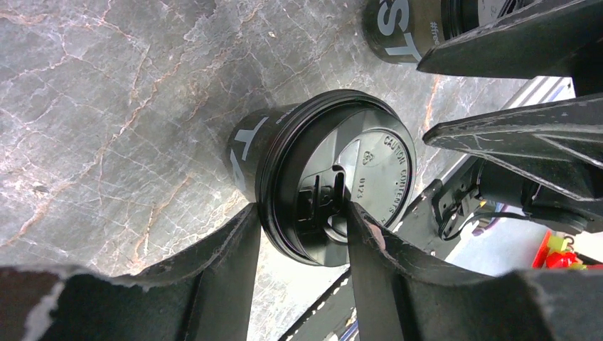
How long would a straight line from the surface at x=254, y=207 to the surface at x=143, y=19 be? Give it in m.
The distance is about 0.129 m.
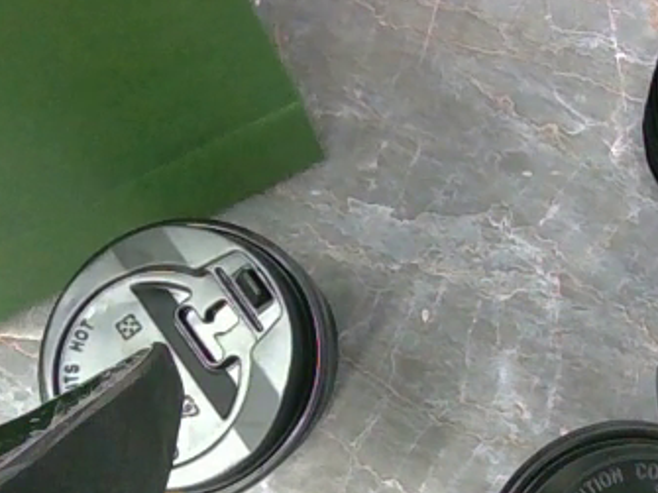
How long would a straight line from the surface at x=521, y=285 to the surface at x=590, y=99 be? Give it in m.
The distance is about 0.089 m.
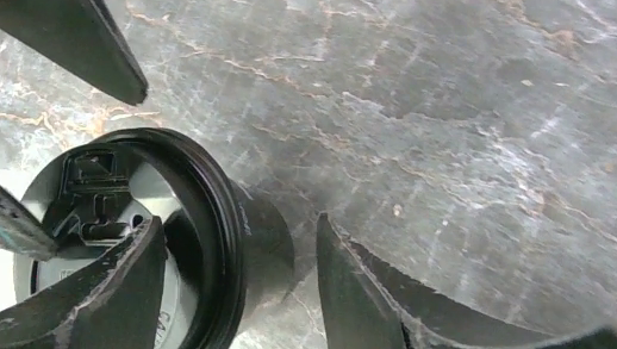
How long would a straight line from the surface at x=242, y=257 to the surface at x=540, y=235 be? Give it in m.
The distance is about 0.127 m.
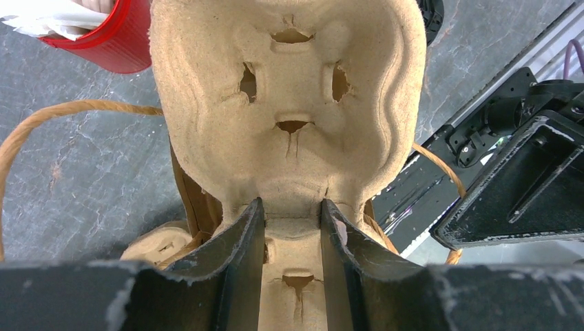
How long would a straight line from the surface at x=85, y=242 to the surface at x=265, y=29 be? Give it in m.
The distance is about 0.427 m.
